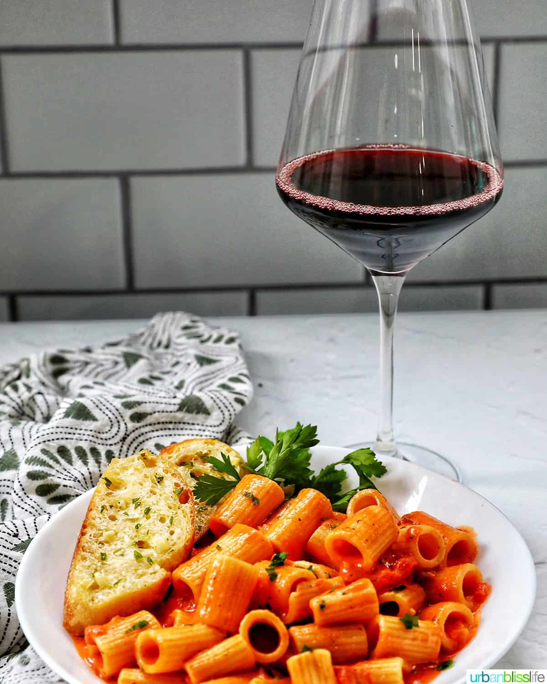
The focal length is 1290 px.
Q: Answer this for the image: the fresh parsley sprig closer to the camera than the rigatoni pasta near (x=173, y=646)? Answer yes or no.
A: No
Q: Tell me which of the slice of garlic bread near (x=129, y=541) and the spot at pixel (x=168, y=9) sits nearer to the lens.
A: The slice of garlic bread near (x=129, y=541)
Q: Can you tell if the red wine in glass is more than 28 centimetres away from the camera? Answer yes or no.
A: Yes
Q: What distance separates the fresh parsley sprig near (x=292, y=468) from the slice of garlic bread near (x=129, y=541)? (Unit: centimeters)
A: 9.3 centimetres
Q: If I'm looking through this camera, how far away is the tube-shaped pasta near (x=227, y=546)? (Unit: centimeters)
A: 57.7 centimetres
Q: The spot at pixel (x=327, y=16) vs the spot at pixel (x=22, y=291): is the first one nearer the camera? Answer yes or no.
A: Yes
Q: I want to know how far the spot at pixel (x=541, y=532) is from the camera. (Unit: centimeters)
A: 66.1 centimetres
